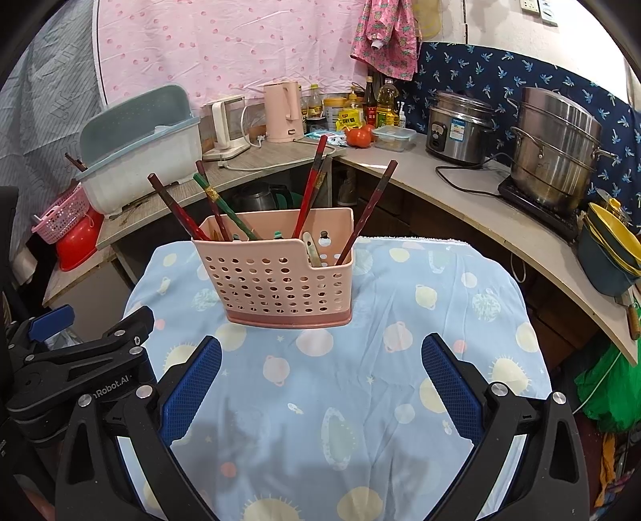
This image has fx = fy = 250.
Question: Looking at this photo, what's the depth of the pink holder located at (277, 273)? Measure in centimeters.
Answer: approximately 27.5 centimeters

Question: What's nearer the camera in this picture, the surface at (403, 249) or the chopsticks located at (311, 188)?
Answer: the chopsticks located at (311, 188)

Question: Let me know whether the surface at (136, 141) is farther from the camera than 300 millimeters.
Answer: yes

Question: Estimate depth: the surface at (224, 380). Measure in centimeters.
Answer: approximately 28.1 centimeters

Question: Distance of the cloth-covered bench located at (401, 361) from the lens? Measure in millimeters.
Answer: approximately 290 millimeters

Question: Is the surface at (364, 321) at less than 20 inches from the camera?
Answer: yes

